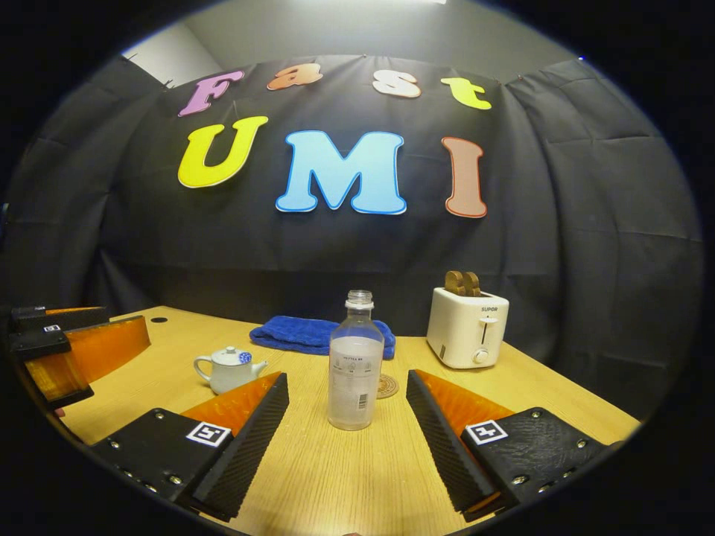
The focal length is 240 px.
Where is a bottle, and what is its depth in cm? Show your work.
Location: (356, 345)
Edge pixels: (329, 359), (382, 361)
Size in the image = √((382 − 329)² + (361 − 359)²) = 53 px
Actual size ≈ 5.2 cm
Depth = focal length × actual size ÷ size in the image = 240 × 5.2 ÷ 53 = 23.5 cm
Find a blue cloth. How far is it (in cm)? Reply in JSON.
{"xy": [293, 333], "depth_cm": 49.9}
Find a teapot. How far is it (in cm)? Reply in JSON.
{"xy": [234, 371], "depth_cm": 26.4}
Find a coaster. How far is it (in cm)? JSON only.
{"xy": [386, 382], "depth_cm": 35.7}
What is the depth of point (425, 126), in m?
0.594
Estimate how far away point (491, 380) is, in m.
0.331
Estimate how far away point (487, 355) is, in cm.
36.2
